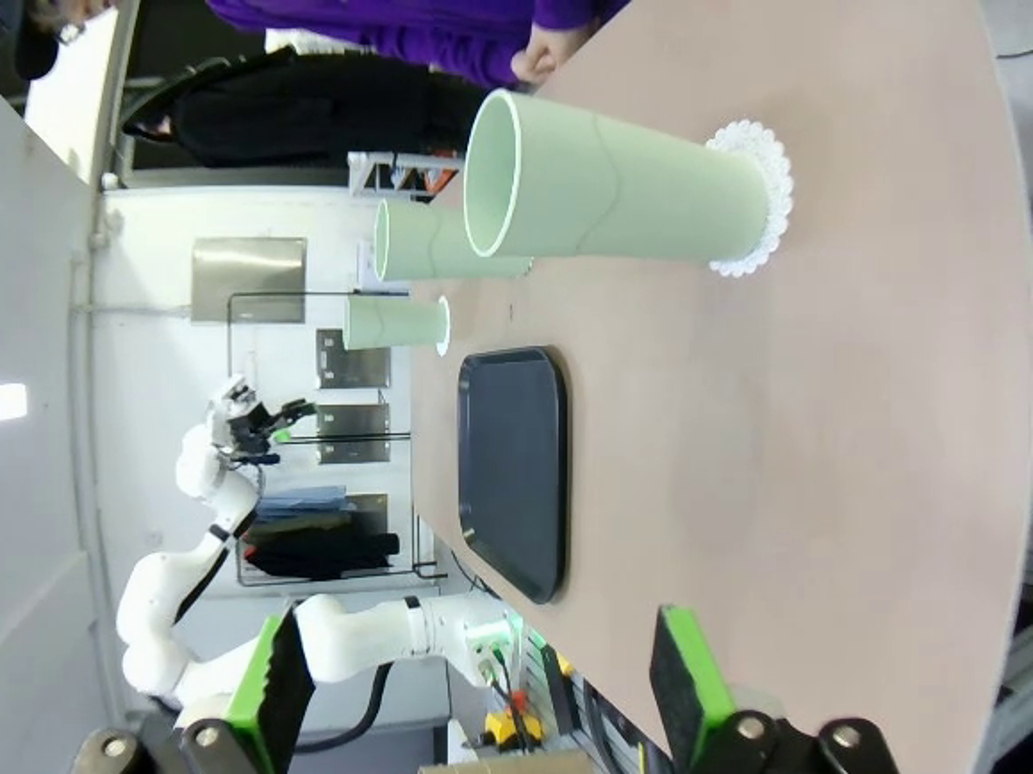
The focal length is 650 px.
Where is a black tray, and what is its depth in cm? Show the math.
Pixel: (511, 391)
Opposite edges: (512, 350), (512, 584)
Apparent size = 584 - 350 = 234 px
Actual size ~ 26.2 cm
Distance from the camera = focal length * actual size / apparent size = 650 * 26.2 / 234 = 72.8 cm
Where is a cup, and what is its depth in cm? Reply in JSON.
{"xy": [562, 179], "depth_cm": 27.8}
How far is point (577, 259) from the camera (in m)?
0.565
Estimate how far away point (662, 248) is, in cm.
33.3
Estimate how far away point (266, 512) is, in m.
4.233
